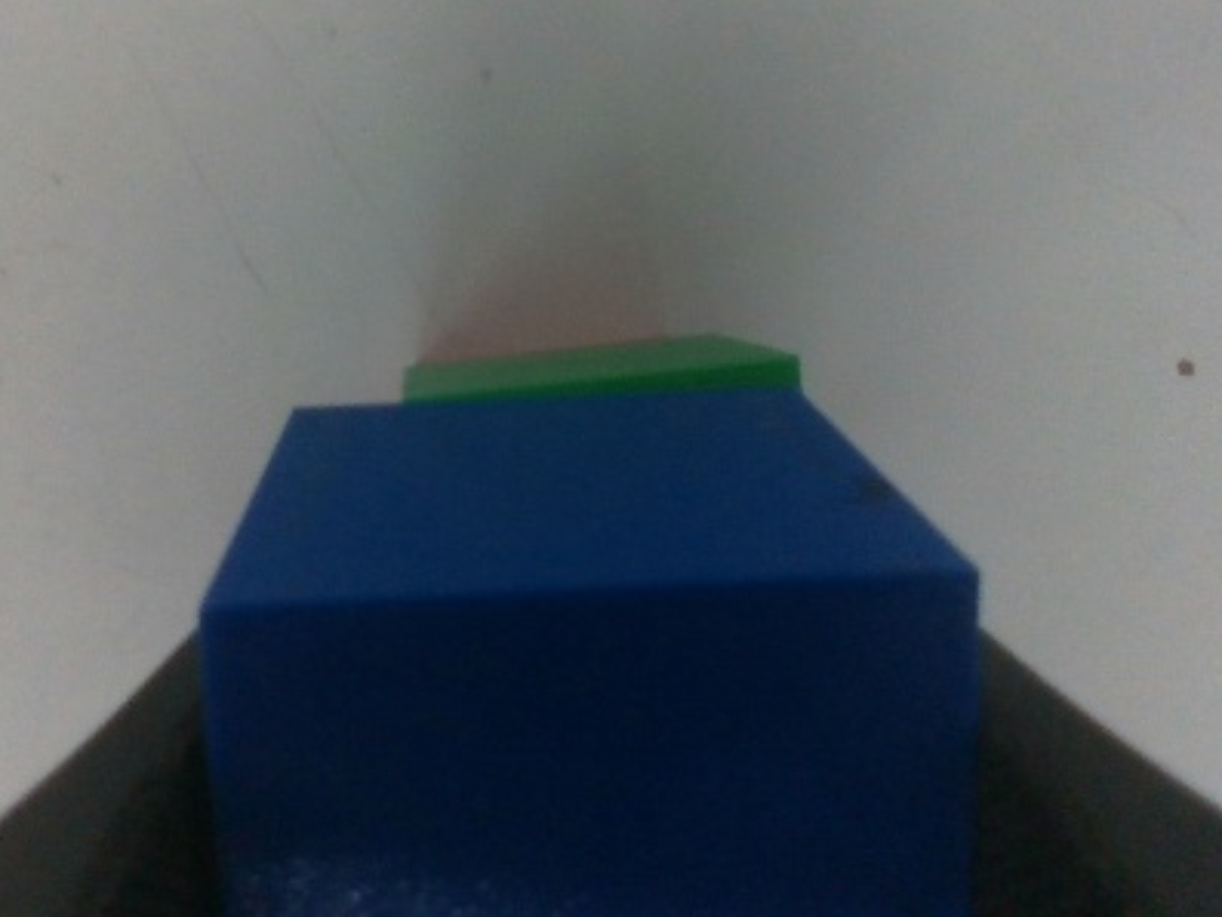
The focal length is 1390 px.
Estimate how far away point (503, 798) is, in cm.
9.5
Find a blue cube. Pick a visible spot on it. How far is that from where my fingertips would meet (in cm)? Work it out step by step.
Where the fingertips would meet: at (580, 726), depth ≈ 11.9 cm
Blue cube: at (592, 641), depth ≈ 9.6 cm
Ahead = object depth - fingertip depth = 9.6 - 11.9 = -2.3 cm
Right of the fingertips ≈ 0.0 cm
Down from the fingertips ≈ -1.2 cm
Straight-line distance = √(ahead² + right² + down²) = √((-2.3)² + 0.0² + (-1.2)²) = 2.6 cm
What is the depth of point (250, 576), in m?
0.105
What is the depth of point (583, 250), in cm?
26.6
